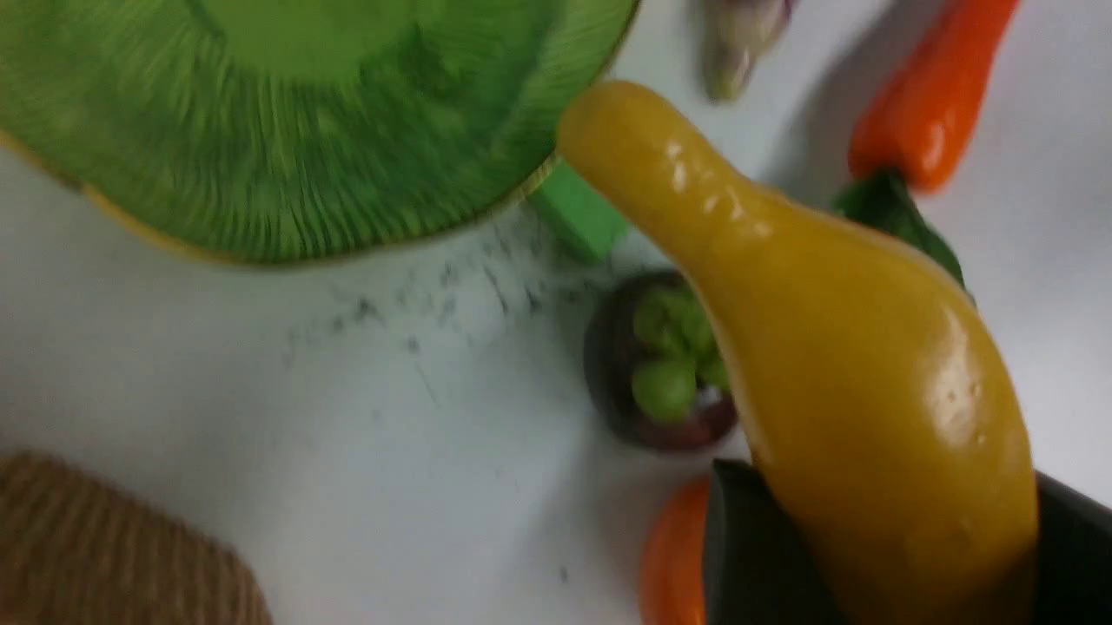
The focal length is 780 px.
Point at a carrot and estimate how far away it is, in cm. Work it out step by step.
Pixel: (913, 131)
Edges: (895, 74), (981, 104)
Apparent size = sqrt((981 - 895)^2 + (104 - 74)^2) = 91 px
Real size: about 3.4 cm
Distance = focal length * real size / apparent size = 780 * 3.4 / 91 = 29.1 cm
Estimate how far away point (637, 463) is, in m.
0.313
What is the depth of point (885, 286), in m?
0.086
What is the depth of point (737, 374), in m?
0.095
